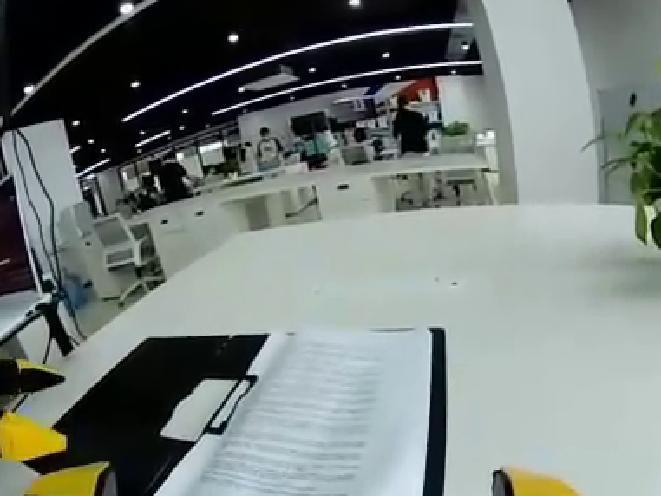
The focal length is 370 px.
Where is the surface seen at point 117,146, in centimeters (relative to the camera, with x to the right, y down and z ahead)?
(-340.3, -183.0, 514.2)

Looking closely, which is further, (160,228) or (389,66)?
(389,66)

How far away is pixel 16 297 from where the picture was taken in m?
0.515

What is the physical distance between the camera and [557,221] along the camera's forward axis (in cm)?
81.9

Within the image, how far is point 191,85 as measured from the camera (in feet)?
16.104

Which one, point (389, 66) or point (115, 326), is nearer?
point (115, 326)

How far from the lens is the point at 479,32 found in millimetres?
2509

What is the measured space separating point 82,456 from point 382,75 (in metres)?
7.024

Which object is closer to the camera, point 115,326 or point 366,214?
point 115,326

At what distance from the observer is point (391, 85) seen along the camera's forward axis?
6.326 meters

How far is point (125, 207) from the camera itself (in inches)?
188.78

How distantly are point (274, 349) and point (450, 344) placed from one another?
0.217 metres

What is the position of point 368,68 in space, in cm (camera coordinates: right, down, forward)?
(75.6, -336.1, 620.7)

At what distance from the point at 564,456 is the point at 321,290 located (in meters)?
0.477

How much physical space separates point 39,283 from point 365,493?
24.69 inches

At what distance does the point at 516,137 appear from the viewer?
241.1 centimetres

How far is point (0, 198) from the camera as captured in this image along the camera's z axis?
48.0 cm

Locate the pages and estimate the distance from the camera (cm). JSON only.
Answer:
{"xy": [316, 422], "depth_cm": 30.3}
